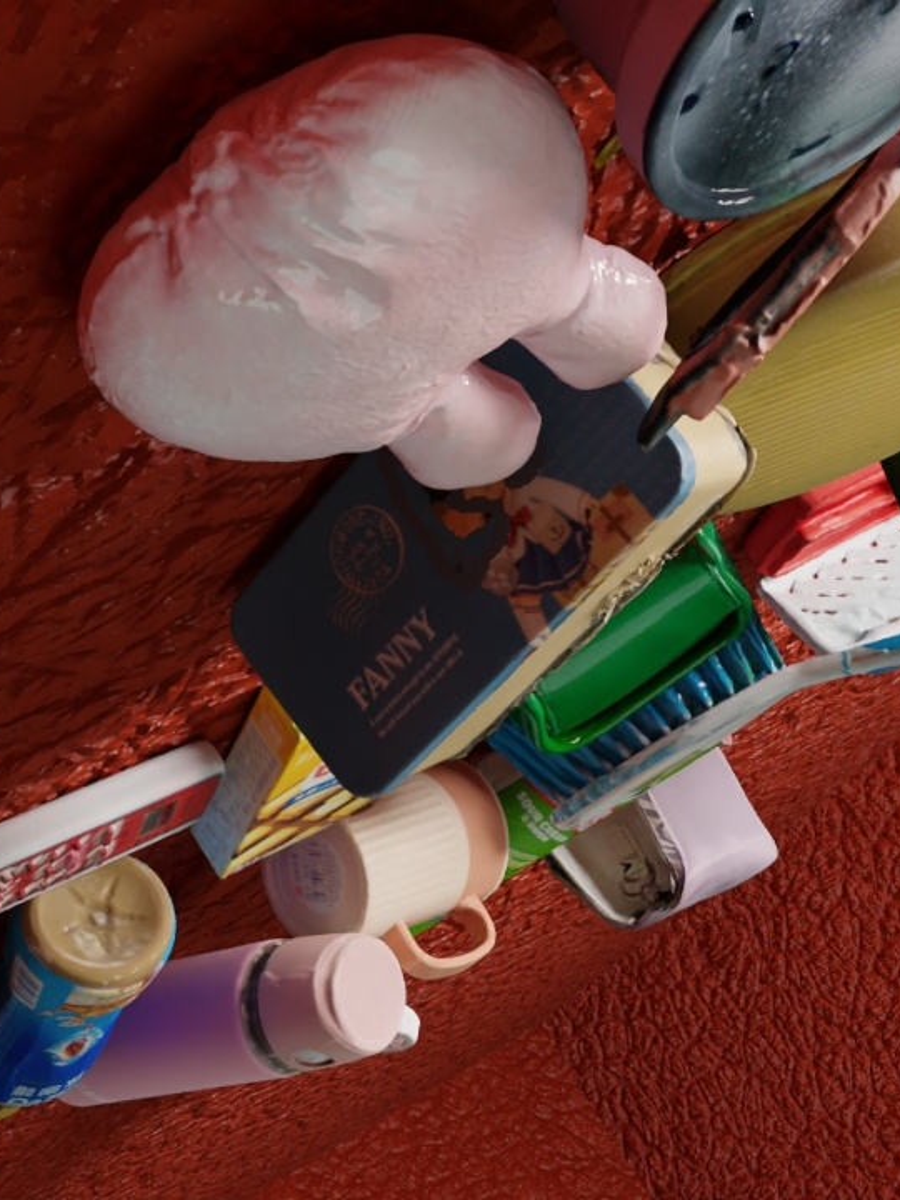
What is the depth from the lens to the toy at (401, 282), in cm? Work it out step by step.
Opposite edges: (81, 290), (666, 294)
Actual size across the line of sight ≈ 14.0 cm
Apparent size = √((666 - 81)² + (294 - 290)²) = 585 px
Focal length ≈ 1530 px
Depth = focal length × actual size / apparent size = 1530 × 14.0 / 585 = 36.6 cm
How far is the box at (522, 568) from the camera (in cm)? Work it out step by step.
Opposite edges: (290, 720), (671, 359)
Actual size across the line of sight ≈ 17.0 cm
Apparent size = √((671 - 290)² + (720 - 359)²) = 525 px
Depth = focal length × actual size / apparent size = 1530 × 17.0 / 525 = 49.5 cm
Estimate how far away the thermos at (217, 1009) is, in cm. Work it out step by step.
Opposite edges: (58, 1099), (420, 1026)
Actual size across the line of sight ≈ 18.4 cm
Apparent size = √((420 - 58)² + (1099 - 1026)²) = 369 px
Depth = focal length × actual size / apparent size = 1530 × 18.4 / 369 = 76.3 cm
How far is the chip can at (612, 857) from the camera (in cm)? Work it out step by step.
Opposite edges: (508, 844), (773, 842)
Actual size across the line of sight ≈ 15.4 cm
Apparent size = √((773 - 508)² + (844 - 842)²) = 265 px
Depth = focal length × actual size / apparent size = 1530 × 15.4 / 265 = 88.9 cm
